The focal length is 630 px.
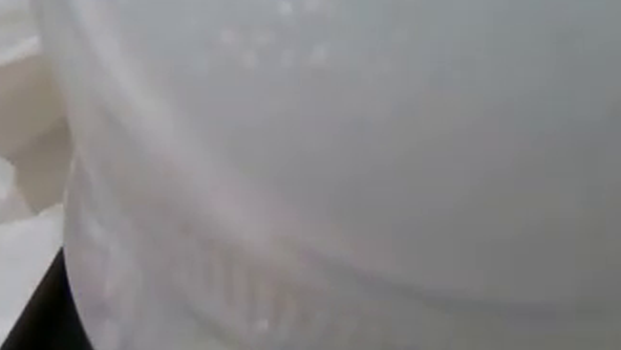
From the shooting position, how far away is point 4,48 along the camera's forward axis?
10.76 inches

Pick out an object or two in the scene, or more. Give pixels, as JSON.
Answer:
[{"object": "bottle", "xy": [392, 157]}]

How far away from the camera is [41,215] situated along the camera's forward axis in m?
0.261

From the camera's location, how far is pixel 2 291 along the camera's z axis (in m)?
0.240

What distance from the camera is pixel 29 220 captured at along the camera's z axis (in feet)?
0.834
